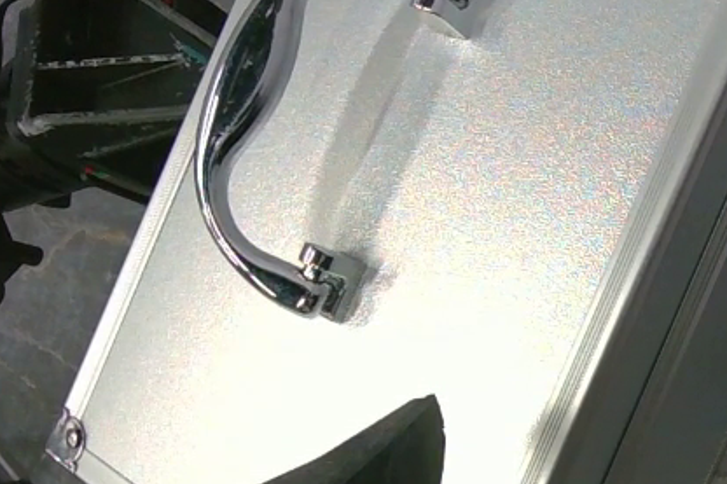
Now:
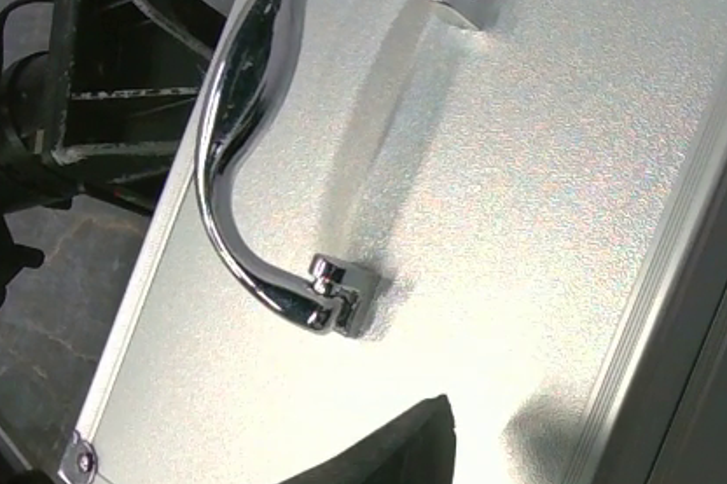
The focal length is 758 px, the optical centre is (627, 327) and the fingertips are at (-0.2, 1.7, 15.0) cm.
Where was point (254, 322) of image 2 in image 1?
[244, 305]
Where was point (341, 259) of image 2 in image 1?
[330, 248]
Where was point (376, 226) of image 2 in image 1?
[364, 218]
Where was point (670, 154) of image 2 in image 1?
[638, 158]
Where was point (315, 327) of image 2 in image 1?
[303, 311]
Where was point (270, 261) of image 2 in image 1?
[262, 248]
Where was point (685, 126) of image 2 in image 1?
[653, 133]
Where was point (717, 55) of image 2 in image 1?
[684, 69]
